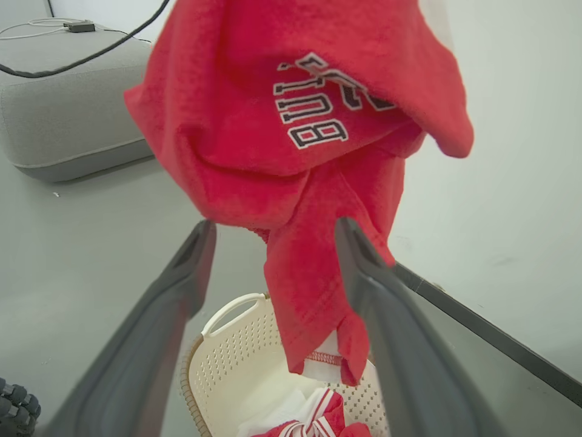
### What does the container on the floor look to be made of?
It looks like it's made of plastic.

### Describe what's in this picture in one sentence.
A red garment with white-outlined lettering hangs near two dark gripper fingers above a cream perforated basket holding red and white cloth, with a grey cushioned seat in the background.

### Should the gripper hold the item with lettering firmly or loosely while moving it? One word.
Firmly

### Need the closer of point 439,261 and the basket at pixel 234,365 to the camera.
basket at pixel 234,365

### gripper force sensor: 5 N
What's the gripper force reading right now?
The gripper force sensor reads 5 N.

